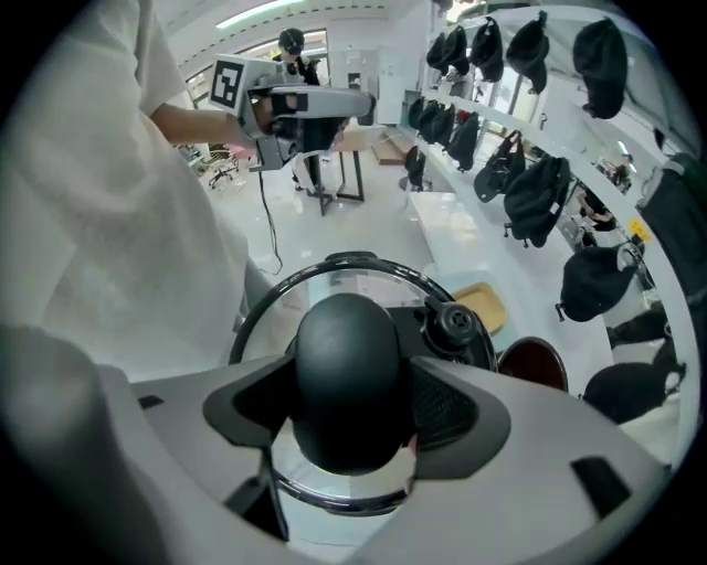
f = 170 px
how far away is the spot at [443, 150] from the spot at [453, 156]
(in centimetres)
22.6 centimetres.
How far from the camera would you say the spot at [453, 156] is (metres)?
0.588 metres.
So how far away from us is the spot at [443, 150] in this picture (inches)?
28.9 inches.
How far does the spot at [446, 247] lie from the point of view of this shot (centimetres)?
106.7 centimetres.
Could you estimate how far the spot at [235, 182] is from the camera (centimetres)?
222.1 centimetres.
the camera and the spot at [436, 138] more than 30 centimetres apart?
Yes.
